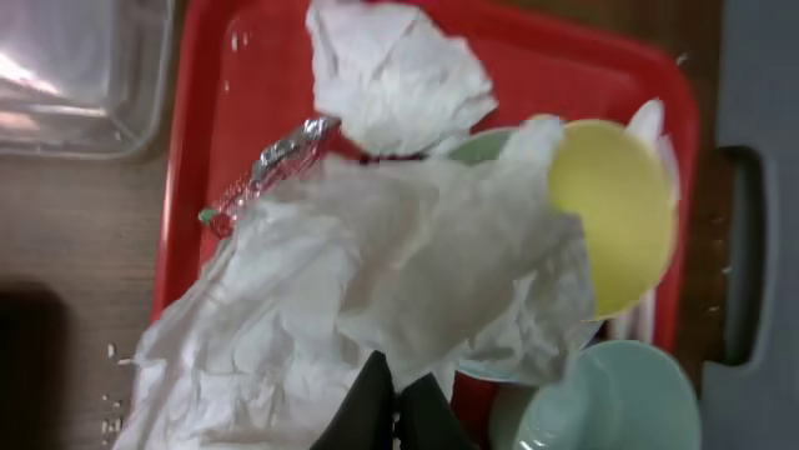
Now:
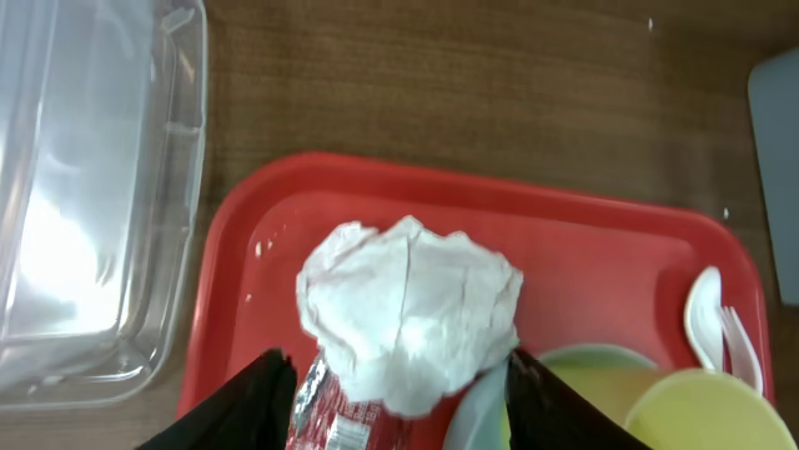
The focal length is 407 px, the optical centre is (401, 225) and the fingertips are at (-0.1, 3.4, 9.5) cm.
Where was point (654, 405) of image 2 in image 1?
[568, 150]
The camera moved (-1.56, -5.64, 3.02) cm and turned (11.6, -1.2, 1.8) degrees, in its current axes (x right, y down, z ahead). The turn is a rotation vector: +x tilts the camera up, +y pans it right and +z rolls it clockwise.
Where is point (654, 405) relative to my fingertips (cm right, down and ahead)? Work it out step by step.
Same point in image 1: (568, 150)
Lens distortion: small
With the camera's turn undone = (568, 150) rotated by (-11.6, 1.2, -1.8) degrees = (574, 228)
Shift in y = 228 − 405 = -177 px
Pixels from centre = 228 − 225 = 3 px
Depth = (focal length × move down − pixels from centre × move ahead) ÷ shift = (407 × (-5.64) − 3 × 3.02) ÷ (-177) = (-2295.48 − 9.06) ÷ (-177) = -2304.54 ÷ (-177) = 13.0 cm
Right of the camera ≈ 8.2 cm
Down from the camera ≈ 5.9 cm
Offset = (right, down, depth) − fingertips = (8.2, 5.9, 13.0) − (-0.1, 3.4, 9.5) = (8.3, 2.5, 3.5) cm
Between the fingers? no
